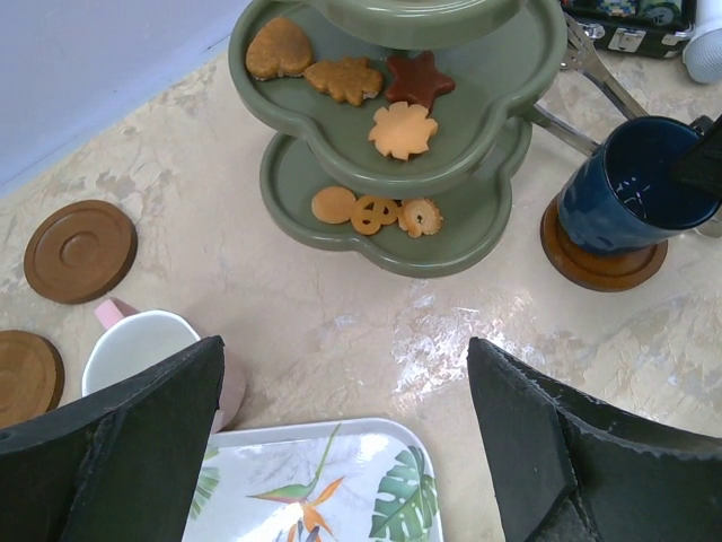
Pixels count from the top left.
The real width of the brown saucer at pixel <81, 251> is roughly 4.2 in.
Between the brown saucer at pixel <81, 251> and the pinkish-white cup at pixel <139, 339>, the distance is 7.7 in.
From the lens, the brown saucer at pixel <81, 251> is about 17.1 in away.
